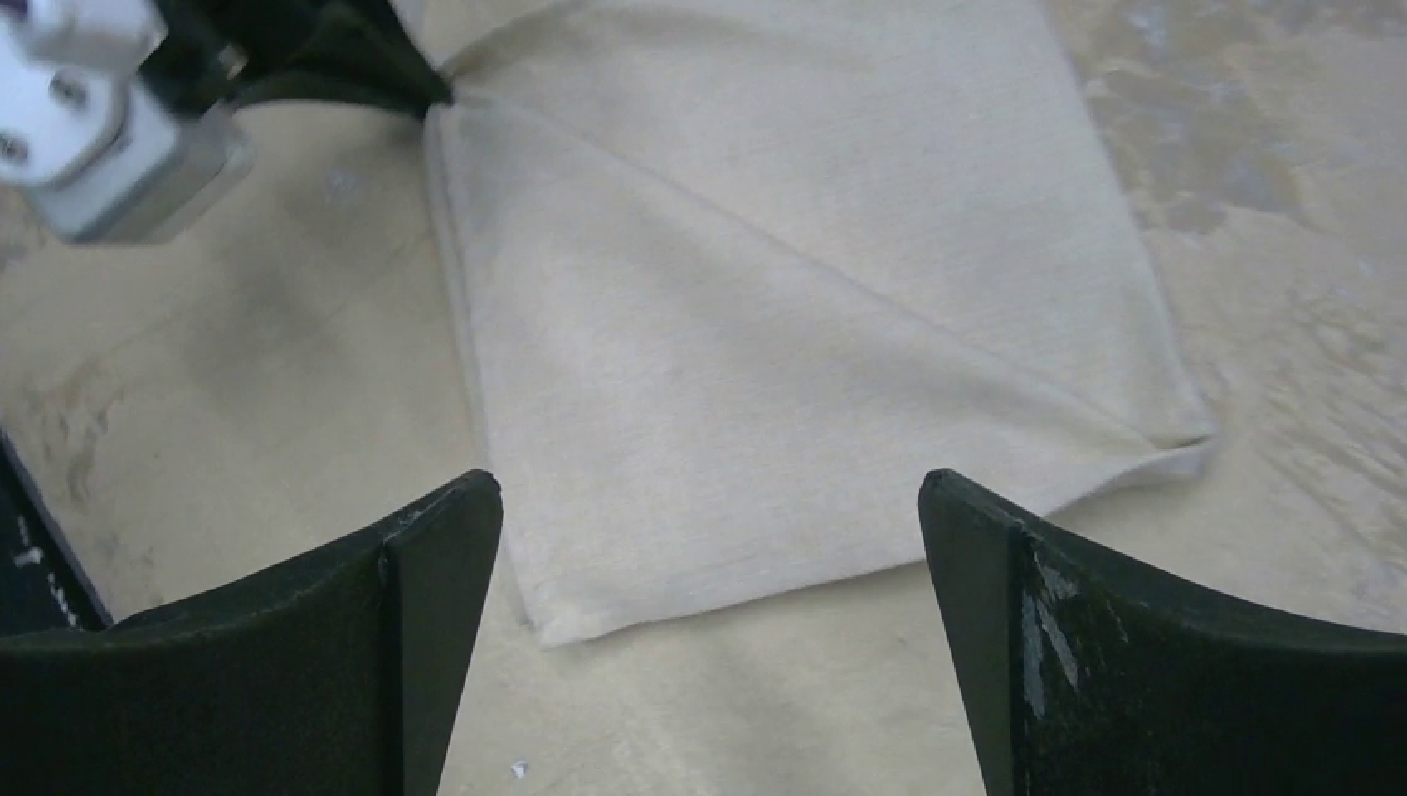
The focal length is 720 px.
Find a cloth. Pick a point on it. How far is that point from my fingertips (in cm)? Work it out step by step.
Where the fingertips would meet: at (709, 483), depth: about 15.0 cm
Cloth: at (808, 294), depth: about 27.2 cm
Ahead = object depth - fingertip depth = 27.2 - 15.0 = 12.2 cm
Right of the fingertips: about 3.6 cm
Down from the fingertips: about -5.9 cm
Distance = sqrt(ahead^2 + right^2 + down^2) = sqrt(12.2^2 + 3.6^2 + (-5.9)^2) = 14.0 cm
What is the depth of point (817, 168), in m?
0.284
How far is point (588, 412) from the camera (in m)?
0.274
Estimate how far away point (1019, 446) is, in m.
0.249
